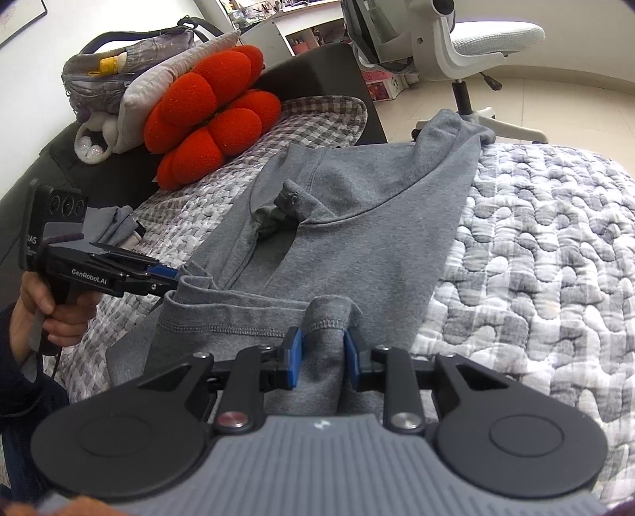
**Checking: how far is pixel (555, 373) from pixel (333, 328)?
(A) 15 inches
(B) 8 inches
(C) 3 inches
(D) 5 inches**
(D) 5 inches

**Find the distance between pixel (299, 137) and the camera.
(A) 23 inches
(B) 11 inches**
(A) 23 inches

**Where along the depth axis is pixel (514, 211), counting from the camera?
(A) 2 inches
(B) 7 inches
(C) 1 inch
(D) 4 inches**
(B) 7 inches

